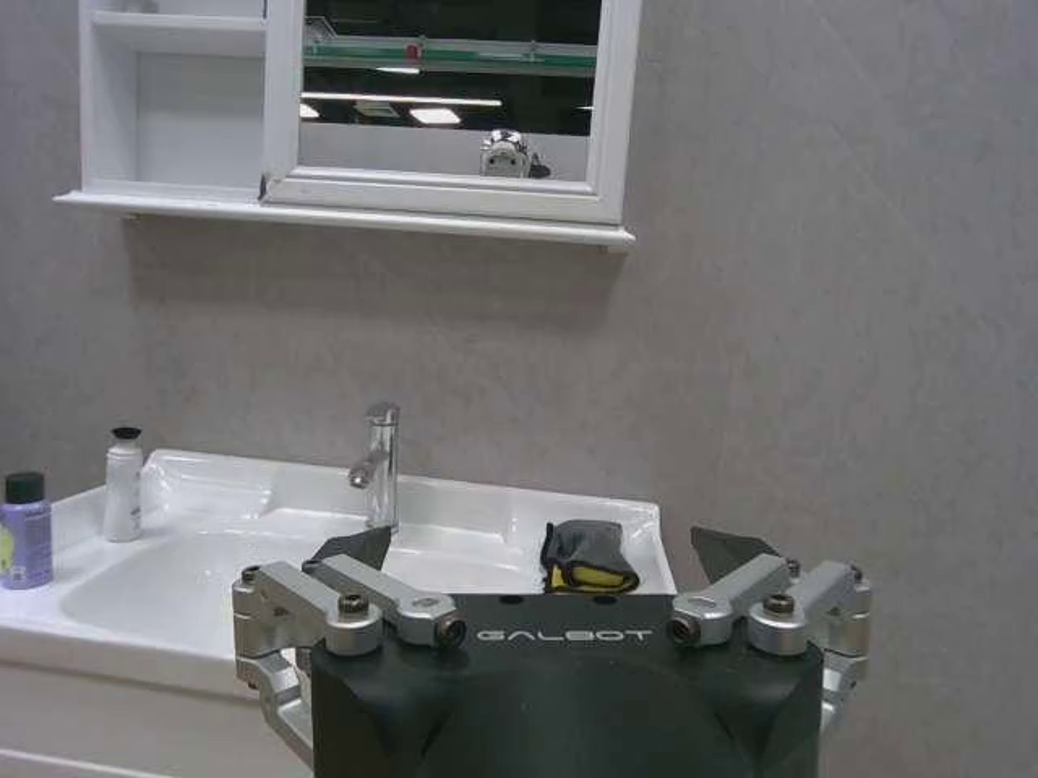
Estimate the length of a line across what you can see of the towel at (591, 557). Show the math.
Real span: about 11.2 cm
Edges: (540, 557), (625, 557)
Span in pixels = 625 - 540 = 85 px
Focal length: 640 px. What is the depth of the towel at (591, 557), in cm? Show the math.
Distance = focal length * real span / span in pixels = 640 * 11.2 / 85 = 84.3 cm
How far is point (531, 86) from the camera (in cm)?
82.7
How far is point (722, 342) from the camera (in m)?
0.919
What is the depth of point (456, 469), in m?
0.988
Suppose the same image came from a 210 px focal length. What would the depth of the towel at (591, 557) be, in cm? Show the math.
Distance = focal length * real span / span in pixels = 210 * 11.2 / 85 = 27.7 cm
